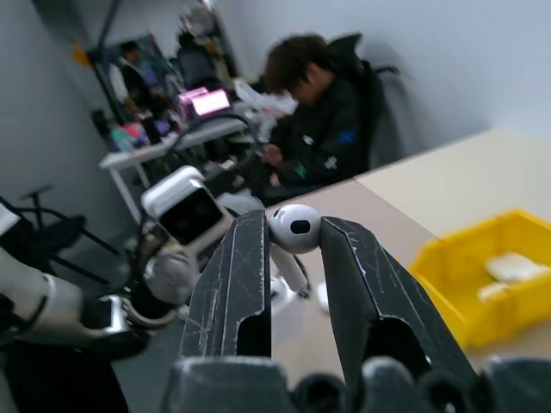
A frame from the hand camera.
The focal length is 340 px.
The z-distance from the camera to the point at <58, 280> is 36 centimeters.
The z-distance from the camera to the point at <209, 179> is 24 centimeters.
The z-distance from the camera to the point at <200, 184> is 23 centimeters.
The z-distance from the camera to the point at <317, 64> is 117 centimeters.
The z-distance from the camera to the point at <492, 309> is 31 centimeters.
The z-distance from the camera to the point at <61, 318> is 34 centimeters.
